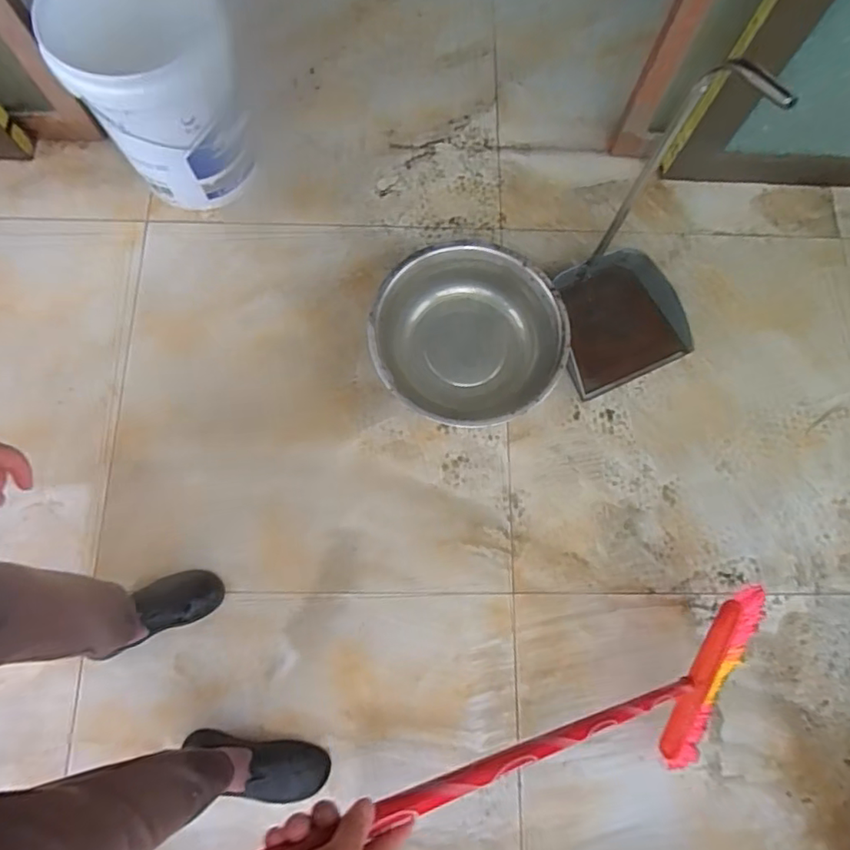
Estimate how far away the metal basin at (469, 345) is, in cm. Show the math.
Edges: (368, 334), (570, 334)
True size ≈ 39.5 cm
Size in the image = 570 - 368 = 202 px
Focal length ≈ 560 px
Depth = focal length × true size / size in the image = 560 × 39.5 / 202 = 109.5 cm
